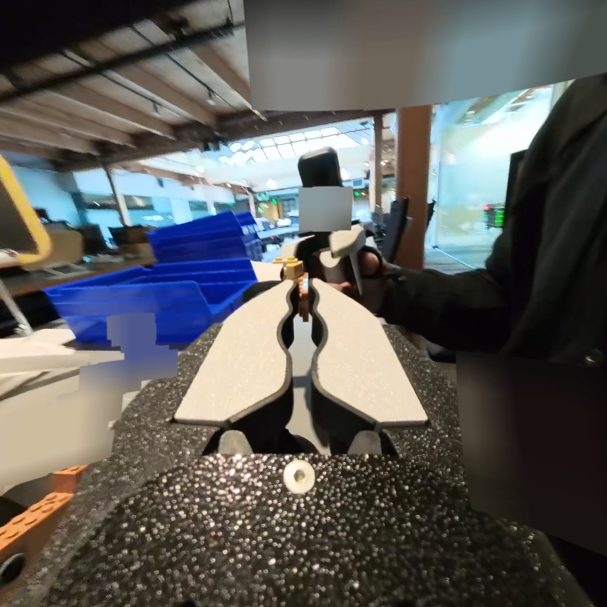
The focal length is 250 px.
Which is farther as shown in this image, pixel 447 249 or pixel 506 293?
pixel 447 249

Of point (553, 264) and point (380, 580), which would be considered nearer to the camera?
point (380, 580)

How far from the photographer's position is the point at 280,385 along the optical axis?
0.072m

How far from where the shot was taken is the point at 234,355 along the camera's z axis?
0.081m

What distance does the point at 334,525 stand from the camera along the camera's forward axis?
1.69 inches

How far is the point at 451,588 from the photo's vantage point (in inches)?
1.46

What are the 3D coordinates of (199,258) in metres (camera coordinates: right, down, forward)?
(-0.315, -0.137, 0.772)

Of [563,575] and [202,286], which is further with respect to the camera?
[202,286]

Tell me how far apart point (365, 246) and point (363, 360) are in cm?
20.0

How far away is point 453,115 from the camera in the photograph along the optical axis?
4.202 metres

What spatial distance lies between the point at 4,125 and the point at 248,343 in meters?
7.426

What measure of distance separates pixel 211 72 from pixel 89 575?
5.430m

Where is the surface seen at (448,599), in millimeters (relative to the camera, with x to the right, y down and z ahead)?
(21, 42, 36)

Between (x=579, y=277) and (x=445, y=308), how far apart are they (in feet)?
0.507

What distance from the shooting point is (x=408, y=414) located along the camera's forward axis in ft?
0.211

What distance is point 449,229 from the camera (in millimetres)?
4710

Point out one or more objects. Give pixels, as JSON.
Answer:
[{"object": "brown plate", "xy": [304, 303]}]

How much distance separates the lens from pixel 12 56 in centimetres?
207.4
